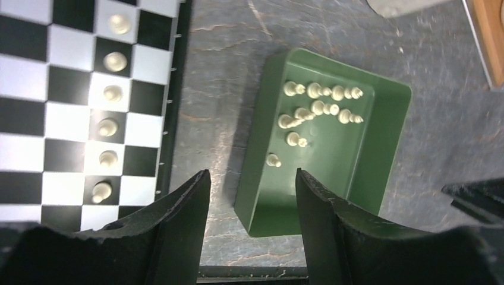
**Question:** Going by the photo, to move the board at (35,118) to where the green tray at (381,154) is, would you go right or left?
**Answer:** right

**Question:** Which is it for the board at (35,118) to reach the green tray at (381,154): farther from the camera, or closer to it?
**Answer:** farther

